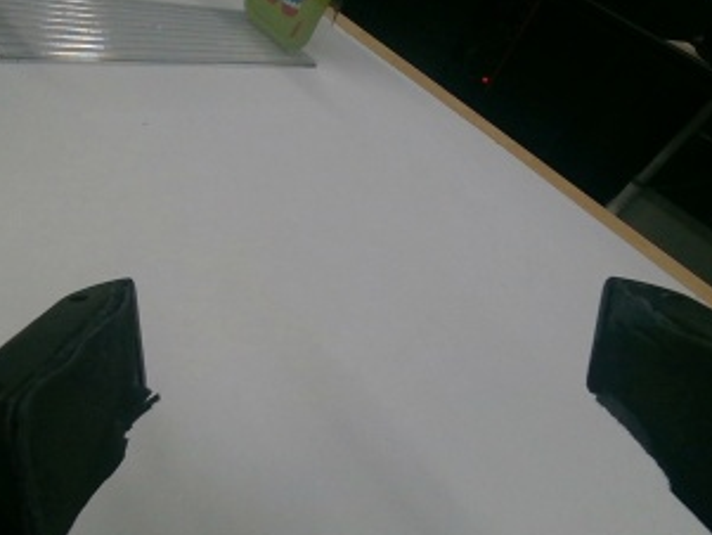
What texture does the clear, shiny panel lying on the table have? Parallel ridges
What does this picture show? Two dark gripper fingers reach over a mostly bare white tabletop with a wooden edge, with a ridged clear panel and part of a green object at the far end.
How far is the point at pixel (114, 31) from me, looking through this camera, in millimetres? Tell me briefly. Somewhere near 331 mm.
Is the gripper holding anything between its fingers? No, there is nothing between the fingers.
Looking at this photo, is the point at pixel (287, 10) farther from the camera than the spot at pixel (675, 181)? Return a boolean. false
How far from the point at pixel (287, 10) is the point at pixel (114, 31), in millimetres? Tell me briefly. Roughly 142 mm in a straight line.
